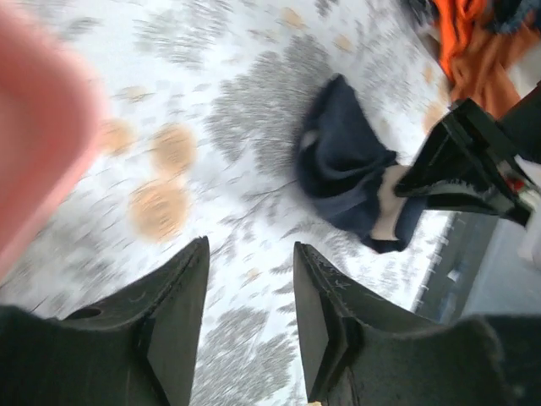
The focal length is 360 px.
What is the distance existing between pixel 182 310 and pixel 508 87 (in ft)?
1.61

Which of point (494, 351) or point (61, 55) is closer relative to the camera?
point (494, 351)

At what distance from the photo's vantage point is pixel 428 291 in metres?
0.46

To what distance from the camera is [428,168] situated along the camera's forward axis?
31.4 cm

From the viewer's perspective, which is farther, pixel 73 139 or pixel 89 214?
pixel 89 214

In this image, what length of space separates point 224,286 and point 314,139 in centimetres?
13.7

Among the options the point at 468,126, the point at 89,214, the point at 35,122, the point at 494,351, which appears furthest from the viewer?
the point at 468,126

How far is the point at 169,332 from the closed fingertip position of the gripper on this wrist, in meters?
0.07

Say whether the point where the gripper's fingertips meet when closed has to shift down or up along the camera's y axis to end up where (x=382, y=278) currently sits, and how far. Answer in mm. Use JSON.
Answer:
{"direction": "down", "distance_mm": 62}

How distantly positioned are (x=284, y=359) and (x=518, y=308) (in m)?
0.52

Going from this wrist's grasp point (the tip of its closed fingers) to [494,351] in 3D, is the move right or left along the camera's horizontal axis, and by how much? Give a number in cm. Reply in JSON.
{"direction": "right", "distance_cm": 2.6}

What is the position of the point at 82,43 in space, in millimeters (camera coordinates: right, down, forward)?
(-106, -90, 201)

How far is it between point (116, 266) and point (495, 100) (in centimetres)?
46.1

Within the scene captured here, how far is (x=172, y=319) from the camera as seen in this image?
78mm

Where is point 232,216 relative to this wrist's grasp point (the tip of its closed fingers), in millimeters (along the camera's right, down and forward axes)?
(-22, -10, 125)

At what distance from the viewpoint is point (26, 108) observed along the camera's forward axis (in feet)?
0.62

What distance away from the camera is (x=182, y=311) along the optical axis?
0.286 ft

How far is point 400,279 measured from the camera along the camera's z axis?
0.42 metres

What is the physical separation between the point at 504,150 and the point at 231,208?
19.0 cm

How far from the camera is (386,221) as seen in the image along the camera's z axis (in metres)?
0.33

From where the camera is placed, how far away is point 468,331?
3.3 centimetres

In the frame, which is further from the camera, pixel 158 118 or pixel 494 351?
pixel 158 118

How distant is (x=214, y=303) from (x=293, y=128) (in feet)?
0.50

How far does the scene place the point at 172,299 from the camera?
0.278 ft

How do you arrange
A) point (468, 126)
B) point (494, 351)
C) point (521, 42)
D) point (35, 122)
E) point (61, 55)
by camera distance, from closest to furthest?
point (494, 351) < point (61, 55) < point (35, 122) < point (468, 126) < point (521, 42)

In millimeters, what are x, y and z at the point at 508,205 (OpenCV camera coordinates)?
(157, 2, 242)

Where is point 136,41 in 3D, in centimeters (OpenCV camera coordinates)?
(-8.2, -9.8, 21.8)
